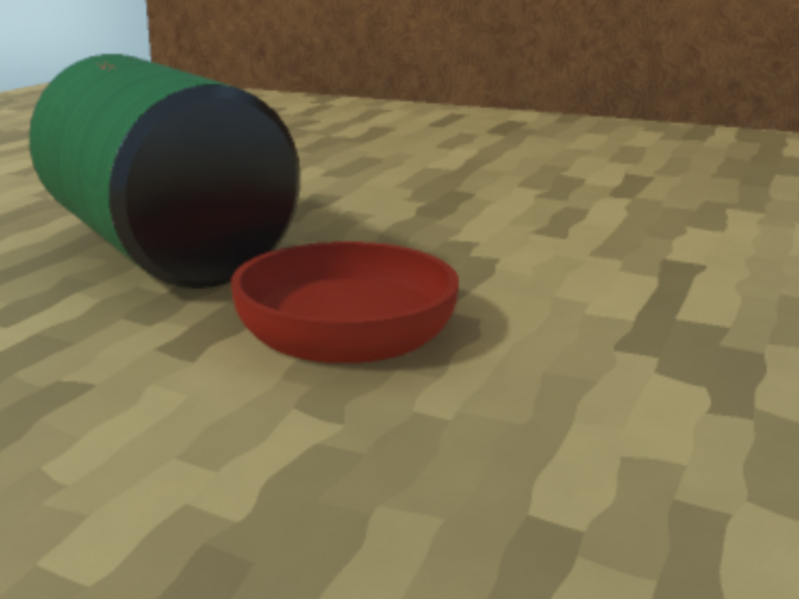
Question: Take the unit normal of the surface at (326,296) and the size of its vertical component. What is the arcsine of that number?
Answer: 90 degrees

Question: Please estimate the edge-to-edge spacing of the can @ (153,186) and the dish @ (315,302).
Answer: 14 millimeters

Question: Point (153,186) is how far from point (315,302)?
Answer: 68 millimeters

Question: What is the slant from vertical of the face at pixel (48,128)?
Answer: 21 degrees

